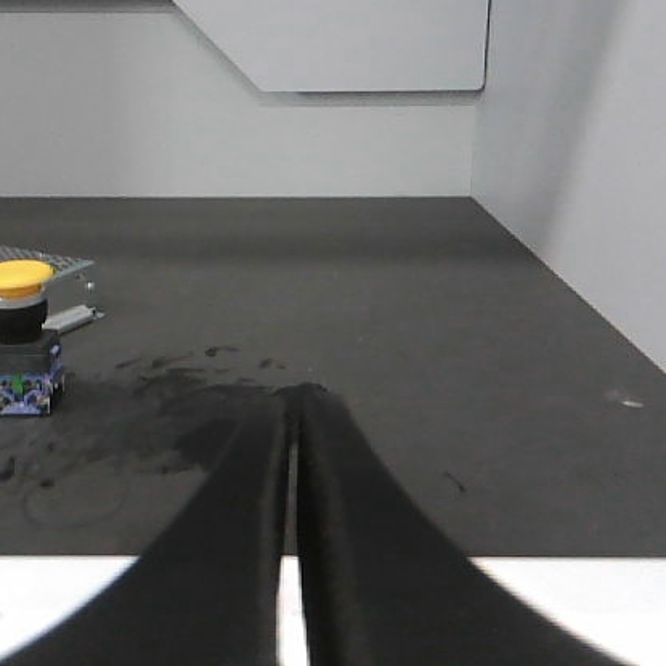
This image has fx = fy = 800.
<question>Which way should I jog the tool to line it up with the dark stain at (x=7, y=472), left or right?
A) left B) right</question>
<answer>A) left</answer>
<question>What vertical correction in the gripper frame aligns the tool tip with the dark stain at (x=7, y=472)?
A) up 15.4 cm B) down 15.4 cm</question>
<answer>B) down 15.4 cm</answer>
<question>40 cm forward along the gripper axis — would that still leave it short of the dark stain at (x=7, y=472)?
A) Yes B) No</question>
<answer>B) No</answer>
